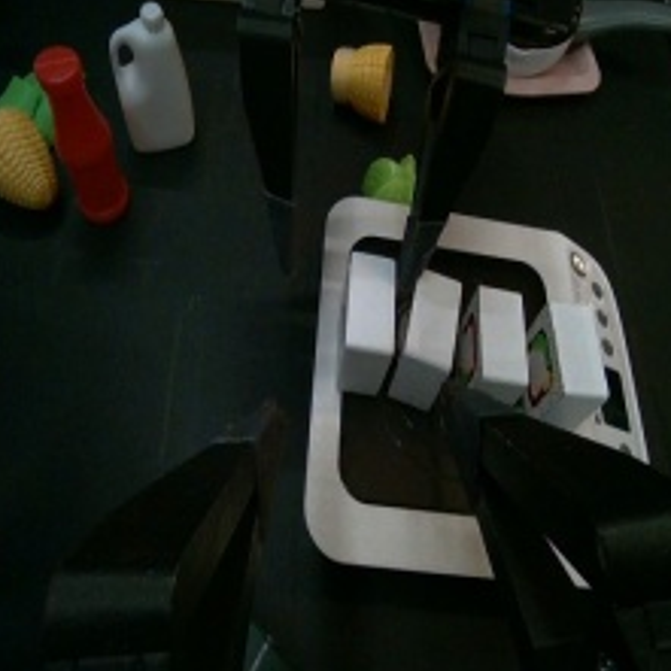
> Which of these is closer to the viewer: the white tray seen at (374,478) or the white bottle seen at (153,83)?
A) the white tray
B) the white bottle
A) the white tray
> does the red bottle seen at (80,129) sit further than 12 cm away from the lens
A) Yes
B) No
A) Yes
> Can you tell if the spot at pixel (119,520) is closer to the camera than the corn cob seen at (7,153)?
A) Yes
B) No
A) Yes
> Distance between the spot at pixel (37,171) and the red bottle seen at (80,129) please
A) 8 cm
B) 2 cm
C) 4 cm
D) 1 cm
C) 4 cm
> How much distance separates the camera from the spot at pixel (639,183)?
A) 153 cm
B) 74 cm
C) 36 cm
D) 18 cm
C) 36 cm
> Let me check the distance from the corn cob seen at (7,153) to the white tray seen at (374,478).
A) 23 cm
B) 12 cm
A) 23 cm
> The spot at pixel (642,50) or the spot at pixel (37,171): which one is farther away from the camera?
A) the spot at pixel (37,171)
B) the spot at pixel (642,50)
B) the spot at pixel (642,50)
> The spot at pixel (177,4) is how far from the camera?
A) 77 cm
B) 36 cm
B) 36 cm
